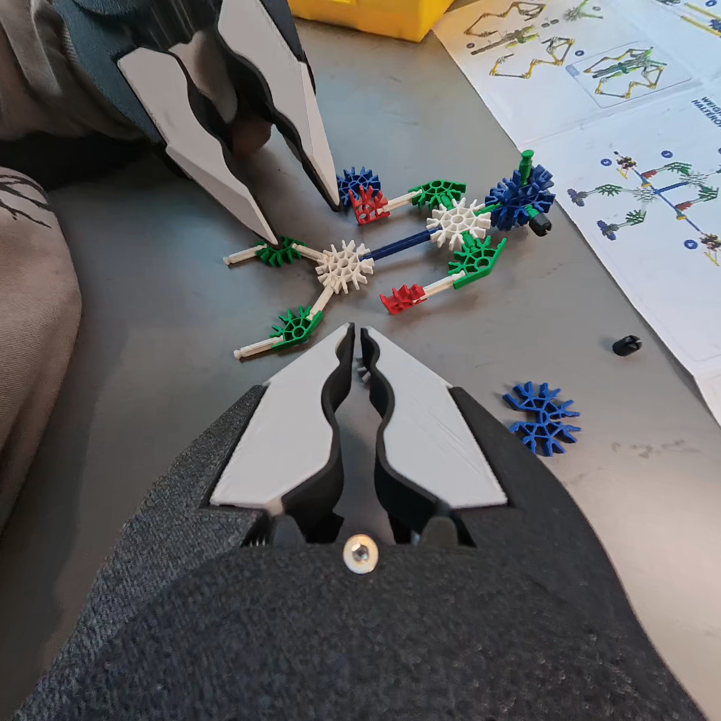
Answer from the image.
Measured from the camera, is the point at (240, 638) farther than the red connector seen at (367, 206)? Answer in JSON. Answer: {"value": false}
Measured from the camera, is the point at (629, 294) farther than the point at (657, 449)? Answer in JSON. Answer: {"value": true}
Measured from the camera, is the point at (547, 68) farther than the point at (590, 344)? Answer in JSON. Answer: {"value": true}
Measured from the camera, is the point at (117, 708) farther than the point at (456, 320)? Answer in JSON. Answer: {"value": false}
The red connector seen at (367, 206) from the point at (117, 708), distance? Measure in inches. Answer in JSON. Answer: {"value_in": 9.0}
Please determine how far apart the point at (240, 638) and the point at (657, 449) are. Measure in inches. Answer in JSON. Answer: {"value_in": 7.6}
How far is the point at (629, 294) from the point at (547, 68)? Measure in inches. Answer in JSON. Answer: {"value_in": 8.3}
